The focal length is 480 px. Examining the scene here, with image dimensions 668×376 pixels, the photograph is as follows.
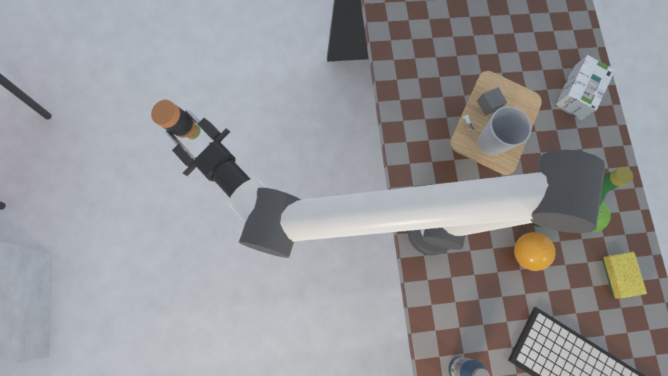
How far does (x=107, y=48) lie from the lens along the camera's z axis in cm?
198.1

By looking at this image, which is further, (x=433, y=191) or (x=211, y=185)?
(x=211, y=185)

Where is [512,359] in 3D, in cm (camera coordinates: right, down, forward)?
(37.5, 36.1, 101.1)

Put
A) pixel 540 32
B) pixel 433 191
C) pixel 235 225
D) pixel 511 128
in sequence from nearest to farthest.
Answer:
pixel 433 191
pixel 511 128
pixel 540 32
pixel 235 225

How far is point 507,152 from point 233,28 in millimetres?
1433

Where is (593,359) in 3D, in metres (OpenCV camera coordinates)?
(0.551, 0.363, 1.021)

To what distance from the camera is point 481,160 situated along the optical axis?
1.010 metres

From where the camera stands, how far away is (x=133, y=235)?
1805mm

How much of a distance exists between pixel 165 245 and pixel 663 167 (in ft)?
6.794

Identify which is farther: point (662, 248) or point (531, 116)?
point (662, 248)

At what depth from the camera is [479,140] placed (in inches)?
39.75

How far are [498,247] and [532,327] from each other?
18.2 centimetres

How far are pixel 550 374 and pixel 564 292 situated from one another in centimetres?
18.0

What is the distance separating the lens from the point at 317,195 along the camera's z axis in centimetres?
189.9

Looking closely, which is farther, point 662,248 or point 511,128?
point 662,248

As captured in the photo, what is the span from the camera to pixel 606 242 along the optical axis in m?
1.106

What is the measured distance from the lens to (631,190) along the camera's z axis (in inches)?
44.95

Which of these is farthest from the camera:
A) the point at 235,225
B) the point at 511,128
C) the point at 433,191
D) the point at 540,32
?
the point at 235,225

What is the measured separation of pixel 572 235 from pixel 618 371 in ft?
0.979

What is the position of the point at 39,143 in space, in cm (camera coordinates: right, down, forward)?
(-113.8, -17.2, 186.2)

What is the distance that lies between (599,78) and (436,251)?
0.575 metres

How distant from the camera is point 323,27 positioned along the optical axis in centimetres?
208.3

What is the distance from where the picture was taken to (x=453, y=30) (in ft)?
3.971
